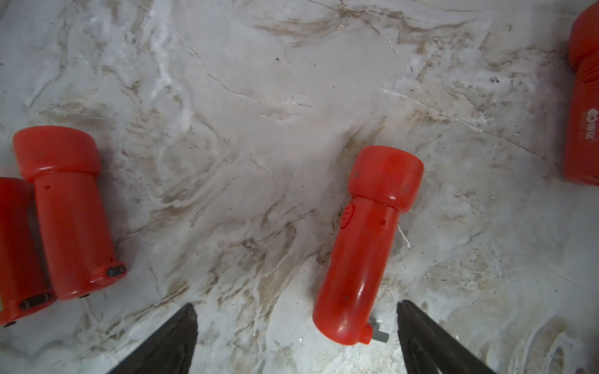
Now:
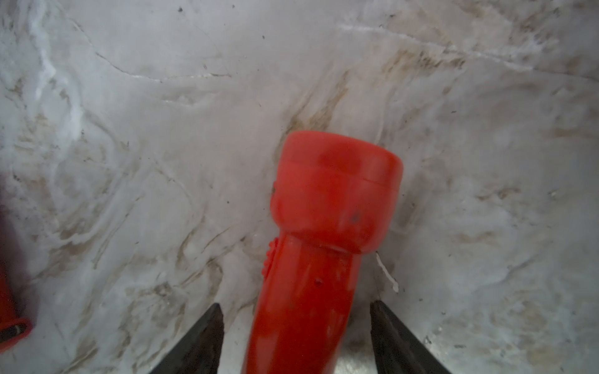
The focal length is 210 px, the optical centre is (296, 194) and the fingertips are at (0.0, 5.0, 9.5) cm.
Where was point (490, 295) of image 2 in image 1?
[460, 250]
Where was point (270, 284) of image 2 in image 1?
[350, 227]
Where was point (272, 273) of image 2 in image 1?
[351, 221]
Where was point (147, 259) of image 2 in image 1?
[238, 221]
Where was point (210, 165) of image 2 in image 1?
[292, 161]
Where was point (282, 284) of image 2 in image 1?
[358, 224]
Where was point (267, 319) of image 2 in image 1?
[349, 245]
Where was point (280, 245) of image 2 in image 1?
[355, 204]
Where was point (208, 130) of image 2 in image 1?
[292, 138]
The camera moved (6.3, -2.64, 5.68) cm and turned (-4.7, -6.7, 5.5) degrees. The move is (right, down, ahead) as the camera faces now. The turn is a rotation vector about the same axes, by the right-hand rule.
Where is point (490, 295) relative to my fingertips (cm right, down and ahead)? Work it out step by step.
Match in image 1: (460, 250)
Lens distortion: small
With the camera's turn undone = (460, 250) rotated by (4.7, 6.7, -5.5) degrees = (505, 218)
Shift in y = 218 - 295 = -77 px
Pixels from centre = 218 - 194 = 24 px
Depth = (focal length * move down - pixels from centre * move ahead) / shift = (210 * (-2.64) - 24 * 5.68) / (-77) = (-554.4 - 136.32) / (-77) = -690.72 / (-77) = 9.0 cm
Right of the camera ~ 8.3 cm
Down from the camera ~ 4.0 cm
From the fingertips = (right, down, depth) - fingertips = (8.3, 4.0, 9.0) - (0.0, 5.0, 9.5) = (8.3, -1.0, -0.5) cm
Is that point where the fingertips would close? no
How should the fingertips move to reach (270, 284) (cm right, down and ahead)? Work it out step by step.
Match in image 1: (350, 227)
Lens distortion: small
With the camera's turn undone = (350, 227) rotated by (4.7, 6.7, -5.5) degrees = (379, 204)
Shift in x = 379 - 270 = 109 px
Pixels from centre = 379 - 296 = 83 px
Depth = (focal length * move right - pixels from centre * move ahead) / shift = (210 * 6.3 - 83 * 5.68) / 109 = (1323 - 471.44) / 109 = 851.56 / 109 = 7.8 cm
Right of the camera ~ -1.0 cm
Down from the camera ~ 3.1 cm
From the fingertips = (right, down, depth) - fingertips = (-1.0, 3.1, 7.8) - (0.0, 5.0, 9.5) = (-1.0, -1.9, -1.7) cm
Is that point where the fingertips would close? no
